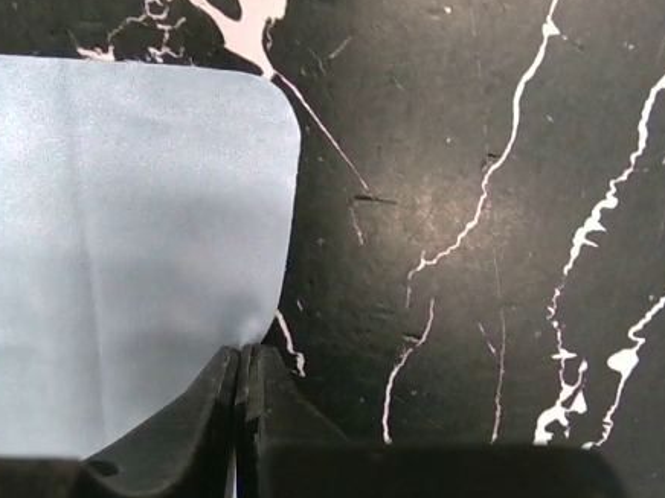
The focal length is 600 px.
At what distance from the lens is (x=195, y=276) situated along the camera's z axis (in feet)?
0.473

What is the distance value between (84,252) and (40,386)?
0.043m

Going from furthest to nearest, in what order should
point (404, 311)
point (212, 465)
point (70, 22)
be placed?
1. point (404, 311)
2. point (70, 22)
3. point (212, 465)

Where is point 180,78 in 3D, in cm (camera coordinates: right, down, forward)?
(-3.2, -3.5, 12.5)

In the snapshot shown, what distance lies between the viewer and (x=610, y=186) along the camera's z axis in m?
0.137

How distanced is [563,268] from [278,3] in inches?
3.40

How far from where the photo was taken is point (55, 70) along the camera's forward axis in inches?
4.82

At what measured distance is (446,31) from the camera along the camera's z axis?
124 millimetres

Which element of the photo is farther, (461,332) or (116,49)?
(461,332)

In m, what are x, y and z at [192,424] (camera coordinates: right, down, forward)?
(-0.021, 0.027, 0.089)

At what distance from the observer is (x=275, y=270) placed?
0.142m

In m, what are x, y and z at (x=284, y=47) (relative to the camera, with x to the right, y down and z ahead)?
(-0.010, -0.040, 0.123)

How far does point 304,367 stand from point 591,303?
0.231 feet

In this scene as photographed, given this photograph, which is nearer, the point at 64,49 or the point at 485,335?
the point at 64,49

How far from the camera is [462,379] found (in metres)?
0.154

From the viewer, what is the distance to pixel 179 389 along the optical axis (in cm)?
15.9

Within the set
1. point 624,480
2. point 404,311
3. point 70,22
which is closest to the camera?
point 70,22

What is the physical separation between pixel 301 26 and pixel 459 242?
58mm

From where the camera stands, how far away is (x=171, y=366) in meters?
0.156

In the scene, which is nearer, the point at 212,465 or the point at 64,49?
the point at 212,465

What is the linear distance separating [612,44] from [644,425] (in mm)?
97

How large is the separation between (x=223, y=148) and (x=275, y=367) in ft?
0.160

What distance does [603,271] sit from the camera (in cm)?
14.5
